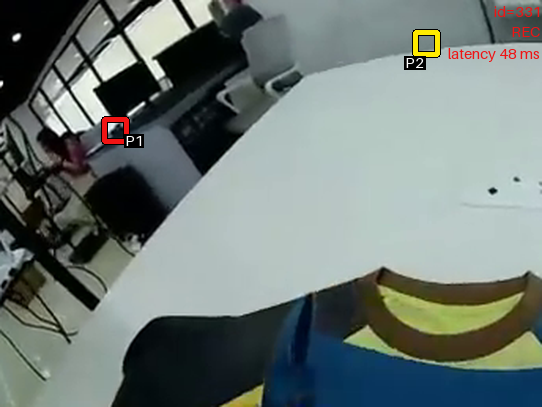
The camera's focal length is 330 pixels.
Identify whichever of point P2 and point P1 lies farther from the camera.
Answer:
The farther one is point P1.
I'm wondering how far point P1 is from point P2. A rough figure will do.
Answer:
It comes to 2.5 m.
